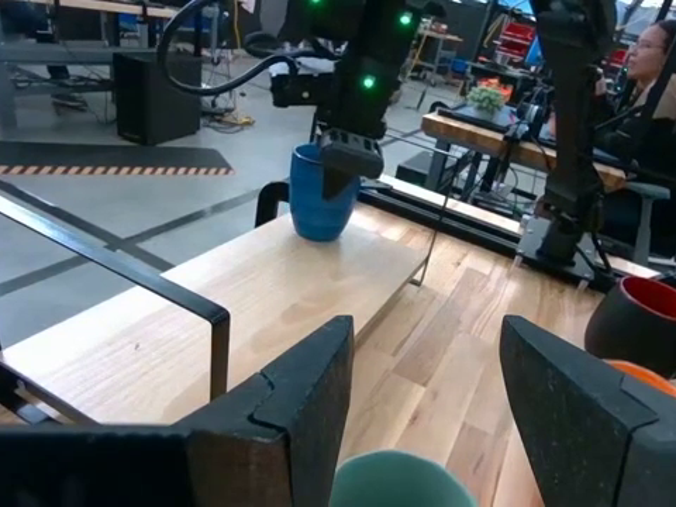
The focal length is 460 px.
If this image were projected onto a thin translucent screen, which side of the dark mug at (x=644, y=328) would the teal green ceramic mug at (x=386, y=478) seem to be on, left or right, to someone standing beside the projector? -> left
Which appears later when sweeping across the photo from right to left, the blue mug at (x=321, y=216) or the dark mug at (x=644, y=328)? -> the blue mug
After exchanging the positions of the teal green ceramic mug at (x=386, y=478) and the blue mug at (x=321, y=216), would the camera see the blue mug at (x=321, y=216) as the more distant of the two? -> no
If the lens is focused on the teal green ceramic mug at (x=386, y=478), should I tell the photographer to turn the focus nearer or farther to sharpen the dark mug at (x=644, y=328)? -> farther
